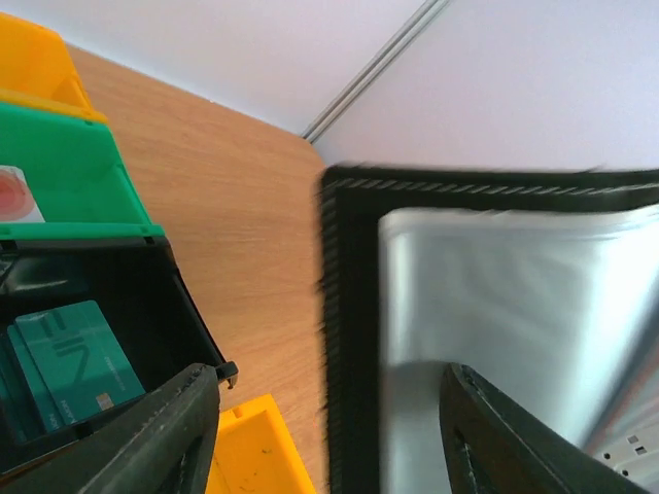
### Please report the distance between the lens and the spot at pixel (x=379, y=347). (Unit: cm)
8.5

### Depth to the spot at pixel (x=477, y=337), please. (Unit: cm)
8.5

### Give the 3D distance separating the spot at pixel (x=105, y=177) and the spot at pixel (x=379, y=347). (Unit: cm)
37.2

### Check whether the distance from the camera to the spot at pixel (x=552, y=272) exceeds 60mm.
Yes.

